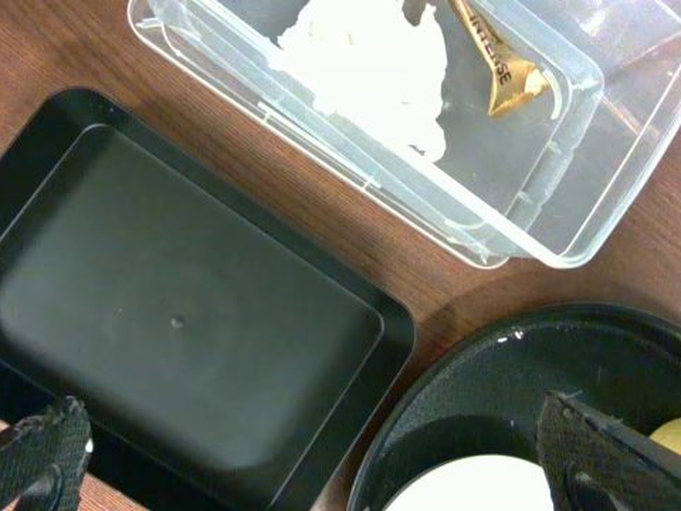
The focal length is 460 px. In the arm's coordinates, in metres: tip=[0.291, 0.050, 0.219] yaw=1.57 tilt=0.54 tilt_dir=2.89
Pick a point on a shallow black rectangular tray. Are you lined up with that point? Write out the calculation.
Shallow black rectangular tray: pixel (175, 320)
Spot straight below the gripper: (268, 326)
Error right in the image: about -0.063 m
Error up in the image: about 0.005 m
Image right, in the arm's axes = (cos(yaw), sin(yaw)) = (cos(1.57), sin(1.57)) = (0.001, 1.000)
Image up, in the arm's axes = (-sin(yaw), cos(yaw)) = (-1.000, 0.001)
Move = error right * image right + error up * image up = -0.063 * (0.001, 1.000) + 0.005 * (-1.000, 0.001) = (-0.005, -0.063) m
New position = tip + move = (0.291, 0.050) + (-0.005, -0.063) = (0.286, -0.013) m
Distance to move = sqrt((-0.005)^2 + (-0.063)^2) = 0.063 m
Lined up (within 0.02 m)? 0.063 >= 0.02, so no
